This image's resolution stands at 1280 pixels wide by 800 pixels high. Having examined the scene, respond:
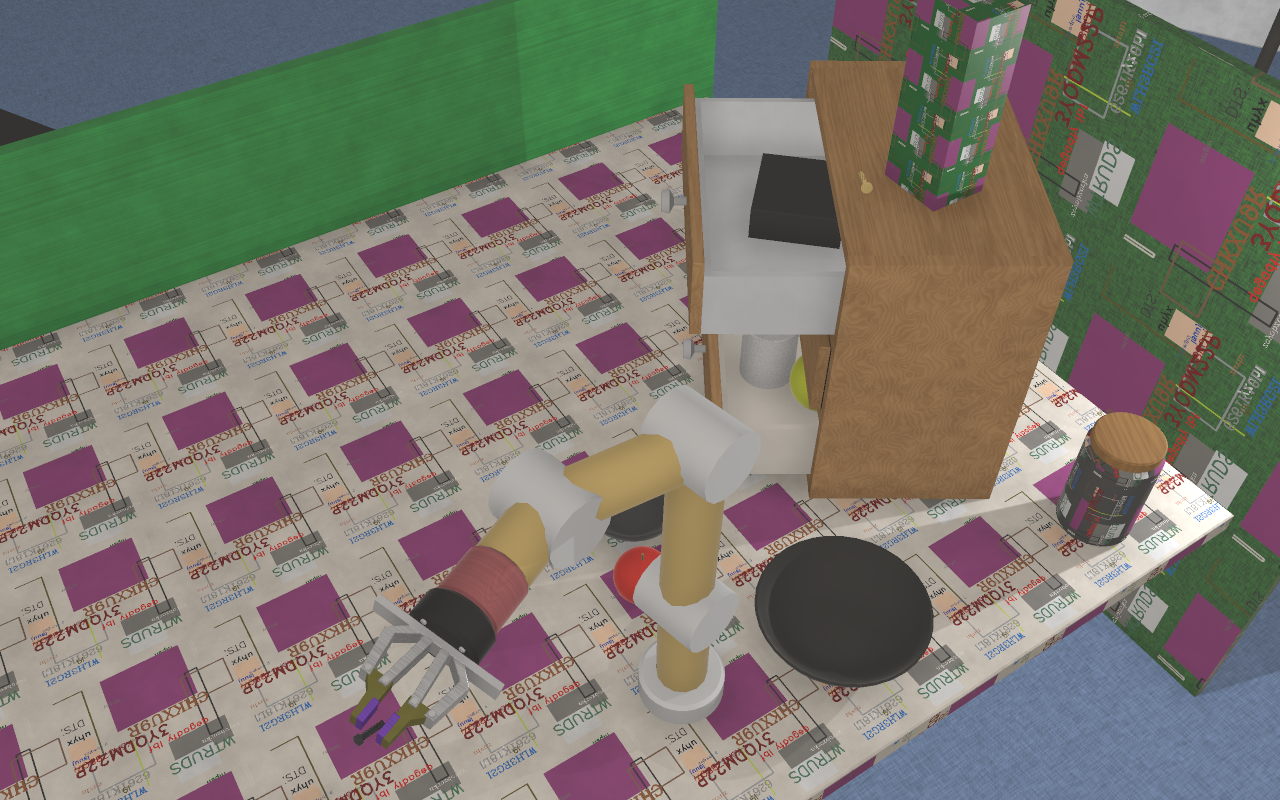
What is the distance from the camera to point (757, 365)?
144.8 cm

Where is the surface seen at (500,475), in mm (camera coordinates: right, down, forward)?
(-110, 59, 911)

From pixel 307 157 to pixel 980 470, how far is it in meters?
1.00

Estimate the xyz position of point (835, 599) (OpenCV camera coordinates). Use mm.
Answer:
(215, 219, 1271)

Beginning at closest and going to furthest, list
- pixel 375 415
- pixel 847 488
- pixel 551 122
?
pixel 847 488
pixel 375 415
pixel 551 122

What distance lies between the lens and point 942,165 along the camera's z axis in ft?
3.72

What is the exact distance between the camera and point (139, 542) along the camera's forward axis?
4.350 ft

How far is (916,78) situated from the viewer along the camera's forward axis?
1.12 metres

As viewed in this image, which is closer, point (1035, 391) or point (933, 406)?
point (933, 406)

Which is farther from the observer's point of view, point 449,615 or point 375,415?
point 375,415

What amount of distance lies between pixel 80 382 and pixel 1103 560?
1.28 m

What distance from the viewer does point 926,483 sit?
135.4 cm

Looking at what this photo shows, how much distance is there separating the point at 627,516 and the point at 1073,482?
50.6 cm

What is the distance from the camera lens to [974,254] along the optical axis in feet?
3.70

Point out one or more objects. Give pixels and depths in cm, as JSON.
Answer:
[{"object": "bowl", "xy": [844, 611], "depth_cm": 126.1}]

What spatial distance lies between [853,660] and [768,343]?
40.2 cm

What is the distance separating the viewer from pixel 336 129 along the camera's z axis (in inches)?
63.64

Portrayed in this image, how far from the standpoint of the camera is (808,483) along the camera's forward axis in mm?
1382
